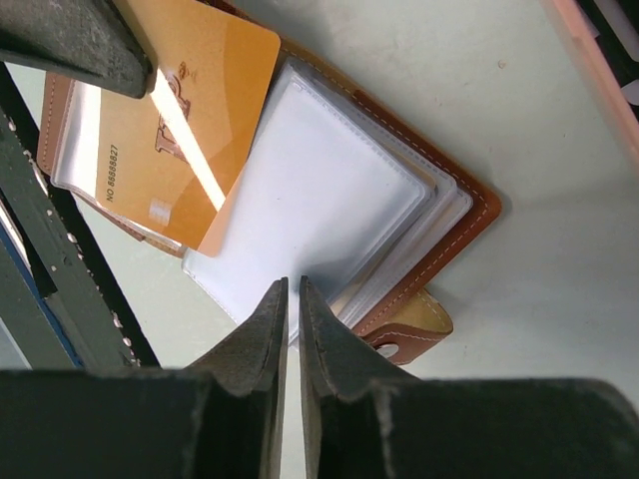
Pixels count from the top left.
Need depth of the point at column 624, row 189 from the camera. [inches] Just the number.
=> 4.7
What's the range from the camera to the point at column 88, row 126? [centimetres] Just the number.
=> 15.2
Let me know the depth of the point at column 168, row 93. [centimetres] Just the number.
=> 13.5
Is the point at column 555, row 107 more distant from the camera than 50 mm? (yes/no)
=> Yes
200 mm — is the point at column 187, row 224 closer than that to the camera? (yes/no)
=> Yes
